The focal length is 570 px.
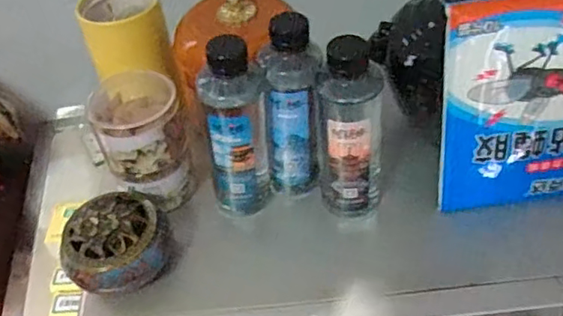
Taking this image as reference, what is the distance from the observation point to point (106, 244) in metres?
0.460

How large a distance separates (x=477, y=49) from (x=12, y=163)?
76.2cm

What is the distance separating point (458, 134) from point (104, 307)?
33.0 cm

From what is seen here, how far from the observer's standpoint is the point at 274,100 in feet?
1.551

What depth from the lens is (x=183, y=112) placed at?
524 mm

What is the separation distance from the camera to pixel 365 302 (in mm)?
275

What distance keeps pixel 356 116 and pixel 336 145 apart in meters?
0.031

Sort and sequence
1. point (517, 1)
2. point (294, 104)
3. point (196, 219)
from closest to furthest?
point (517, 1) < point (294, 104) < point (196, 219)

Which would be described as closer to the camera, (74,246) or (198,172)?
(74,246)

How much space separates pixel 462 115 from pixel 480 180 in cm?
7.4

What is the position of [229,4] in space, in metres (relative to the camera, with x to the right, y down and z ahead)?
(-0.048, -0.141, 0.528)

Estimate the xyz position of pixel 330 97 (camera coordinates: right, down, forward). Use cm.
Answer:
(3.8, -4.7, 44.4)

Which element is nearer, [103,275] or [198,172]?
[103,275]

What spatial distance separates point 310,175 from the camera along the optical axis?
0.537m

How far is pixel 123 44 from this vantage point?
0.573m

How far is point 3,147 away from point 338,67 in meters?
0.714

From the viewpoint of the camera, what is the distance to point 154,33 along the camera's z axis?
0.579 m

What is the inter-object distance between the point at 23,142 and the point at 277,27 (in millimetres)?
768

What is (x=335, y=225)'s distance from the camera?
549 millimetres

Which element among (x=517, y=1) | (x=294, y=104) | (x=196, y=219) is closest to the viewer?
(x=517, y=1)

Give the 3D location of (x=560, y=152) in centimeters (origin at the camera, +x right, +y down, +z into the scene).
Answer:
(24.1, -0.5, 49.6)

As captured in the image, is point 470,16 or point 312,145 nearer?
point 470,16

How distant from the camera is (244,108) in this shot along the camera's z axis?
0.458 m
